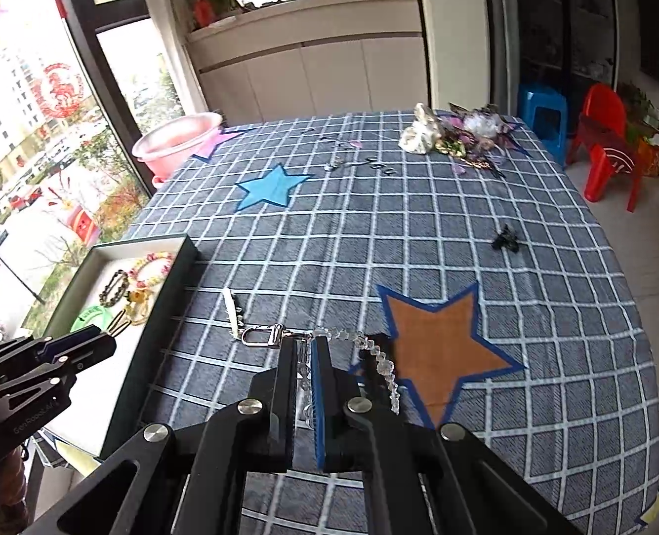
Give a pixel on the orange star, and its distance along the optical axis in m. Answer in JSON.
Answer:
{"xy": [442, 354], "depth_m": 0.245}

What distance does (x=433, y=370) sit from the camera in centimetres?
23.7

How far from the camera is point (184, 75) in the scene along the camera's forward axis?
3.824 feet

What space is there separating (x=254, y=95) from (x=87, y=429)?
1.56m

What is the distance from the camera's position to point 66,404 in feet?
0.39

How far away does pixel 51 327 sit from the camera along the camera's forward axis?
291 millimetres

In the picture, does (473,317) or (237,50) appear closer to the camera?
(473,317)

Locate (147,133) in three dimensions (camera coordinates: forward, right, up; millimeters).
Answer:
(1089, -801, 614)

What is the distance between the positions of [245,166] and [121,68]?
1.10 metres

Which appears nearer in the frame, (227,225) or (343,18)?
(227,225)

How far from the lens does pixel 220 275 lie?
1.137ft

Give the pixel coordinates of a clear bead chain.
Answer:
[376, 354]

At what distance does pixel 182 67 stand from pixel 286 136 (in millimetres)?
1099

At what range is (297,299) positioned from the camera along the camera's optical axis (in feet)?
1.00

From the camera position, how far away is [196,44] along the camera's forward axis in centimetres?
110.5

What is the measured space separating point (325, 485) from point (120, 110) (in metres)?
1.44

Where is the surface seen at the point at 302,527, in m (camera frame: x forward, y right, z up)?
(0.164, -0.015, -0.194)

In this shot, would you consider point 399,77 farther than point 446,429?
Yes

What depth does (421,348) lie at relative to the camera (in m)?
0.25
